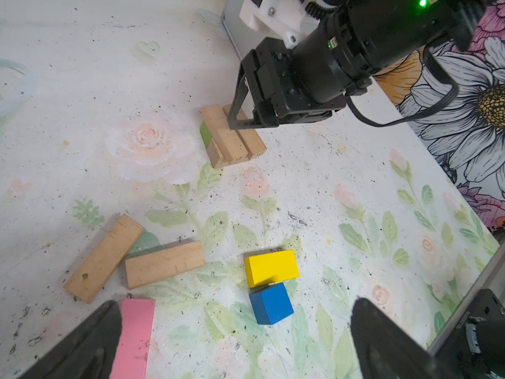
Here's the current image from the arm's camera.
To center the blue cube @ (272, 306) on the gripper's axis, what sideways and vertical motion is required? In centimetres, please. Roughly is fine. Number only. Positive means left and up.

-4, -13

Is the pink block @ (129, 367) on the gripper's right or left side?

left

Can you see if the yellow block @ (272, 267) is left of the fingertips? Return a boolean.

false

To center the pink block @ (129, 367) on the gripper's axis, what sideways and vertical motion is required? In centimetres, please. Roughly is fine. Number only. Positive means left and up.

9, -13

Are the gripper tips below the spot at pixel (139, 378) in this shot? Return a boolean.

false

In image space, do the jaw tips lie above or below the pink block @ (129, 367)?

above

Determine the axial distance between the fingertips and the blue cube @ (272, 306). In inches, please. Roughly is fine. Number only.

4

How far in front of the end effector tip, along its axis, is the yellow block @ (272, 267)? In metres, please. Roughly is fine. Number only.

0.14

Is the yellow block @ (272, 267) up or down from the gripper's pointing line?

down

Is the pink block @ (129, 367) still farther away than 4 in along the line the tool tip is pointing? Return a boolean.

false

